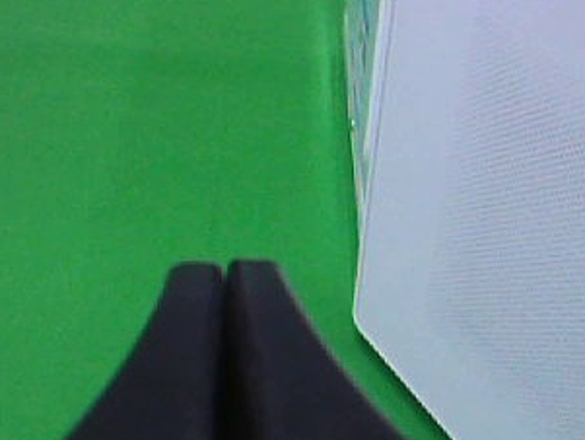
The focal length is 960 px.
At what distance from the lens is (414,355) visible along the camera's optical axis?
0.43 m

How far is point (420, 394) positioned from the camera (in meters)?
0.44

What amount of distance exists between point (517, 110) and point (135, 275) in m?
0.26

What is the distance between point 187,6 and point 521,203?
0.41 m

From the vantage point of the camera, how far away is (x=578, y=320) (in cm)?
32.7

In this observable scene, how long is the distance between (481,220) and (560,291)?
0.04m

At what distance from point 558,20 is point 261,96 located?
0.34 metres

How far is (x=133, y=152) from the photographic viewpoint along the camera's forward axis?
1.867ft

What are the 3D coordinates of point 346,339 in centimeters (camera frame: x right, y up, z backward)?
(2.5, -5.6, -47.4)

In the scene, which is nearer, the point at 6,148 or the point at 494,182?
the point at 494,182

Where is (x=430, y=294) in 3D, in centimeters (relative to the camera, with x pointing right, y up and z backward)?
(5.5, -2.9, -40.0)

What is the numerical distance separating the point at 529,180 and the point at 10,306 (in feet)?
0.93

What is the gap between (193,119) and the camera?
0.59 metres

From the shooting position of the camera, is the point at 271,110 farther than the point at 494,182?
Yes

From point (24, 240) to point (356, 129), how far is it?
190mm

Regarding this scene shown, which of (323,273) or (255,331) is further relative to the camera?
(323,273)

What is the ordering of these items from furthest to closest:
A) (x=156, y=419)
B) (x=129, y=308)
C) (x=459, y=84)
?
(x=129, y=308), (x=459, y=84), (x=156, y=419)

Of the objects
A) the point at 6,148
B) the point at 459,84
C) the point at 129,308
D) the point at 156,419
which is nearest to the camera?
the point at 156,419

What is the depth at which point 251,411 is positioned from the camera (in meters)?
0.09

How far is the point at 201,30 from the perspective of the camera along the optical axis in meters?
0.66

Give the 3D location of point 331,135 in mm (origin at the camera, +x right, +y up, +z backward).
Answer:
(24, 51, -578)

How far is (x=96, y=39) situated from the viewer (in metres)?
0.65

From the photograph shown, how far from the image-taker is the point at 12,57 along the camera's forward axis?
63.9cm
